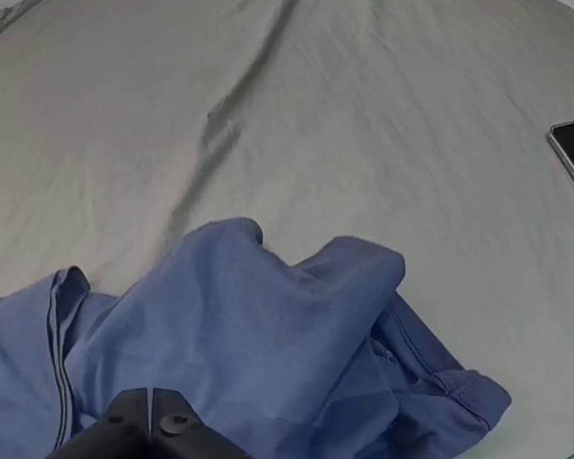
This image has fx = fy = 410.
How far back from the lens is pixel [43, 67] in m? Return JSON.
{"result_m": 0.575}
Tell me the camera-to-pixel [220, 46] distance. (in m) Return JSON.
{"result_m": 0.474}
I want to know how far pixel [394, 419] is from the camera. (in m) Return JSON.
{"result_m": 0.179}
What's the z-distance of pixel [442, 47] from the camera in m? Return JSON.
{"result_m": 0.401}
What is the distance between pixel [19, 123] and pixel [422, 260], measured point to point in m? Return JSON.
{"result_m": 0.517}
